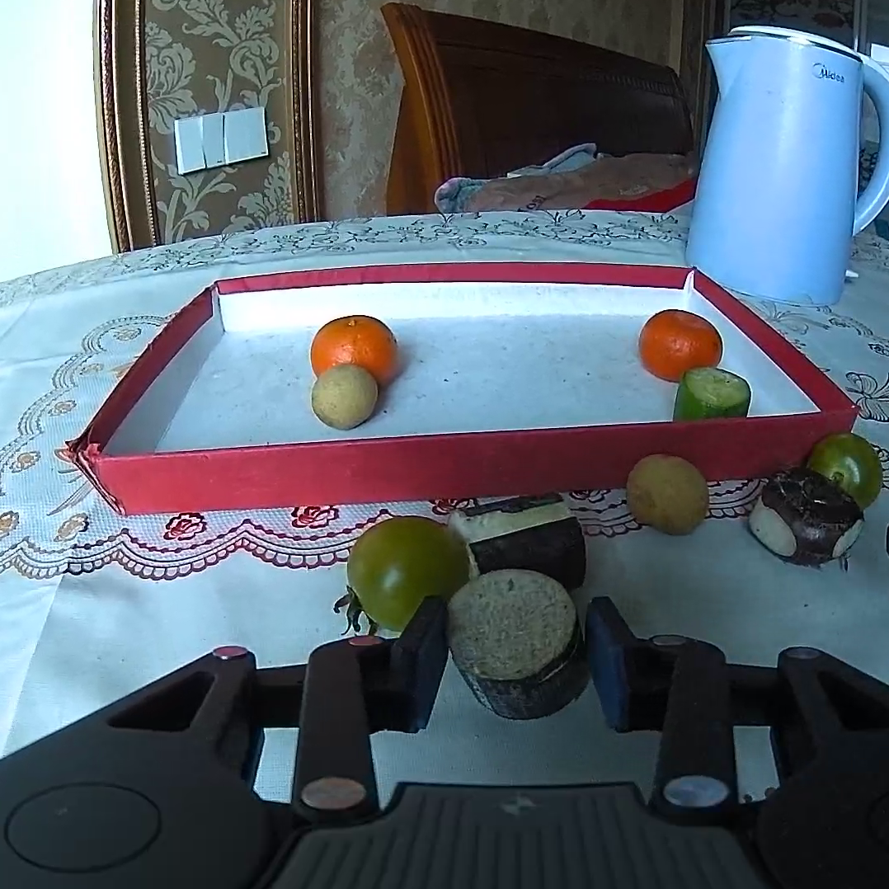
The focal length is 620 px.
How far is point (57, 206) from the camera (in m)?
0.652
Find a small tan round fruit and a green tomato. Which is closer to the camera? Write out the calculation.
Small tan round fruit: pixel (667, 490), depth ≈ 21.5 cm
Green tomato: pixel (406, 561), depth ≈ 16.5 cm
Comparison: 16.5 < 21.5
Answer: green tomato
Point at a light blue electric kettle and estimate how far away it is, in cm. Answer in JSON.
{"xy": [781, 210], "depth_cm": 43.9}
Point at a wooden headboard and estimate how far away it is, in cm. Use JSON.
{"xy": [497, 99], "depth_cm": 127.9}
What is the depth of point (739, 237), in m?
0.464
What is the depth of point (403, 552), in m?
0.166
